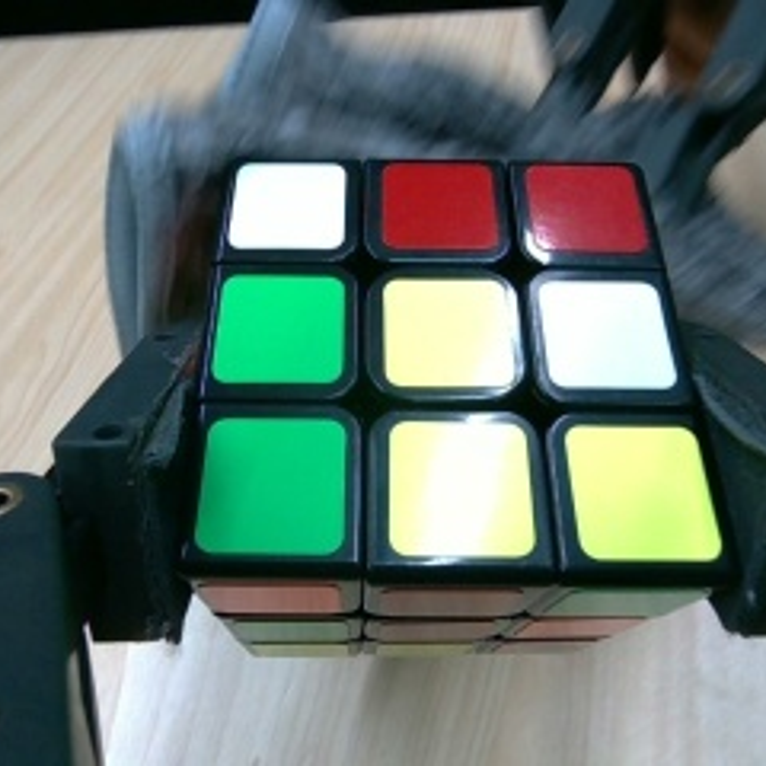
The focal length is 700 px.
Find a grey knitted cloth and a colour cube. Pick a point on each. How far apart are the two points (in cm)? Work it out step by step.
Grey knitted cloth: at (748, 279), depth ≈ 14.4 cm
Colour cube: at (461, 502), depth ≈ 7.4 cm
Difference across the image ≈ 7.6 cm
Depth difference = 14.4 − 7.4 = 7.0 cm
Distance = √(difference across the image² + depth difference²) = √(7.6² + 7.0²) = 10.3 cm
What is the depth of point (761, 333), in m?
0.15
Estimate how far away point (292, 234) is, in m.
0.09
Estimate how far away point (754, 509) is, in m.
0.07
